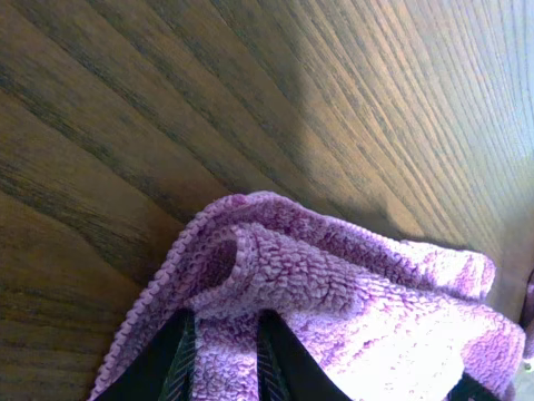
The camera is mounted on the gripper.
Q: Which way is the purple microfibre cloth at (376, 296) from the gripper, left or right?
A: Right.
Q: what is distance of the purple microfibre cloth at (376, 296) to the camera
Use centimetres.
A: About 12.0 centimetres.
